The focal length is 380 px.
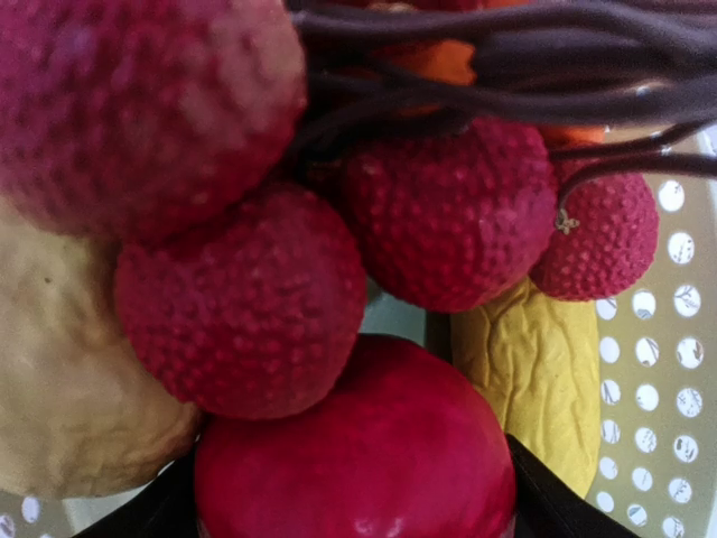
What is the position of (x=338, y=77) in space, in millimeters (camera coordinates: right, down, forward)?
(-2, -23, 43)

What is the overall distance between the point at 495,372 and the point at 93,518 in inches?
5.70

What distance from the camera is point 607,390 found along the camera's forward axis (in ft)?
0.339

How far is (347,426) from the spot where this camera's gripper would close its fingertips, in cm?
4.3

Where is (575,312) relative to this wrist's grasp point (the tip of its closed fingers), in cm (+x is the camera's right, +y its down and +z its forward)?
(6.1, -3.8, 0.0)

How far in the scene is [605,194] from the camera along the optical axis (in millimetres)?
66

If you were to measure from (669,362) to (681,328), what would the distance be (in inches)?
0.43

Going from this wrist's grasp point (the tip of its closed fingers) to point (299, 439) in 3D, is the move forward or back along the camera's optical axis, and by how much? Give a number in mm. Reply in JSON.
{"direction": "back", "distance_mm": 36}

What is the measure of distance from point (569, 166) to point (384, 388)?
51 mm

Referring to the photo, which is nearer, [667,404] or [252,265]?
[252,265]

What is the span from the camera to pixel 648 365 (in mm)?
90

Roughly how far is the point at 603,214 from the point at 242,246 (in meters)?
0.069

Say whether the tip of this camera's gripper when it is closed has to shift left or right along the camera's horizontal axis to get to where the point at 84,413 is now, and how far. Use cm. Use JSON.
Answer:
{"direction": "left", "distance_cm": 4.2}

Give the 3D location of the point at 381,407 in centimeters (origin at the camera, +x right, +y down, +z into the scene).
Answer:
(0.5, 2.4, 6.2)

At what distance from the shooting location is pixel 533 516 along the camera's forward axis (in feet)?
0.203

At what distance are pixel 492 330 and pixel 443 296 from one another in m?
0.052

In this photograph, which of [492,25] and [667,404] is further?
[667,404]

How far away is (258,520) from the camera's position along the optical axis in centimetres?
5.2

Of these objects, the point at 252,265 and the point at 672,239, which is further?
the point at 672,239

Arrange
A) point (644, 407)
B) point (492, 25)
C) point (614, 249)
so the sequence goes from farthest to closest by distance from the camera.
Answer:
point (644, 407) > point (614, 249) > point (492, 25)

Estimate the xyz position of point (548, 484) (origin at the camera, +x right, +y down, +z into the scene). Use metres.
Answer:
(0.041, 0.047, 0.065)

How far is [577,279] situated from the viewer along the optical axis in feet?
0.234

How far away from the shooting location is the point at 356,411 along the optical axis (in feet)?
0.200

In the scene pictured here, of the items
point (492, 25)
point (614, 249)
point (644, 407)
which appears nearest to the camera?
point (492, 25)

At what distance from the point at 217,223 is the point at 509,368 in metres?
0.085

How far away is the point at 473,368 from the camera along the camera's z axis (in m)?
0.102

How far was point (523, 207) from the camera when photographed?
0.049 m
